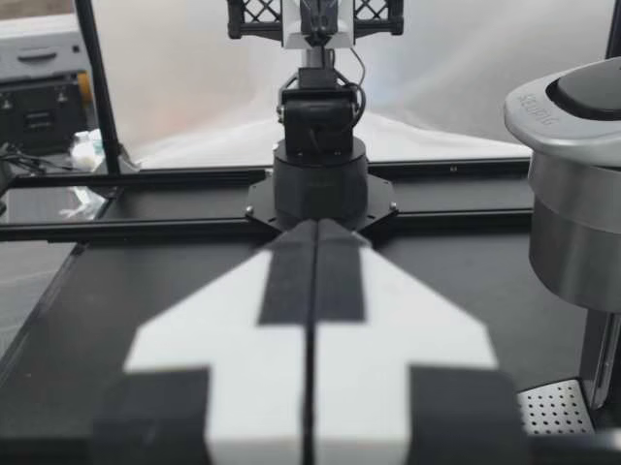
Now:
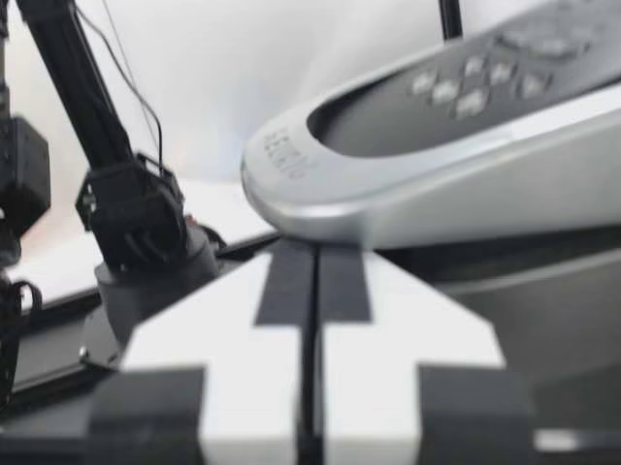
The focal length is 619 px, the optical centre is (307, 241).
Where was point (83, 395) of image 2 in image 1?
[244, 242]
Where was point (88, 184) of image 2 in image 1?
[296, 78]
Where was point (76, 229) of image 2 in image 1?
[242, 115]
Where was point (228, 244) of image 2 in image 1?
[371, 162]
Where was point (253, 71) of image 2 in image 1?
[430, 15]
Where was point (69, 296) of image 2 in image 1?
[232, 167]
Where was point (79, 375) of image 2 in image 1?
[243, 225]
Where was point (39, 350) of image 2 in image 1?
[207, 201]
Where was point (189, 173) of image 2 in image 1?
hidden
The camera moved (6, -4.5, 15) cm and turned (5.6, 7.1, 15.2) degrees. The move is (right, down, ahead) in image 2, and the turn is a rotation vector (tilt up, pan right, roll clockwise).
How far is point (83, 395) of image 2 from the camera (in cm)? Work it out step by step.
Same point in image 1: (244, 242)
Lens distortion: small
With the camera's turn undone = (244, 242) rotated by (-5.6, -7.1, -15.2) degrees = (176, 330)
Parallax in x = 176 - 83 = 93 px
Pixels from centre = 176 - 307 = -131 px
Depth = (focal length × move right - pixels from centre × move ahead) / parallax = (619 × 6 - (-131) × 15) / 93 = (3714 - (-1965)) / 93 = 5679 / 93 = 61.1 cm
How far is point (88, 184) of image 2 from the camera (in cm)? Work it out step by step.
Same point in image 1: (296, 78)
Lens distortion: small
With the camera's turn undone = (296, 78) rotated by (-5.6, -7.1, -15.2) degrees = (186, 157)
Parallax in x = 186 - 88 = 98 px
Pixels from centre = 186 - 307 = -121 px
Depth = (focal length × move right - pixels from centre × move ahead) / parallax = (619 × 6 - (-121) × 15) / 98 = (3714 - (-1815)) / 98 = 5529 / 98 = 56.4 cm
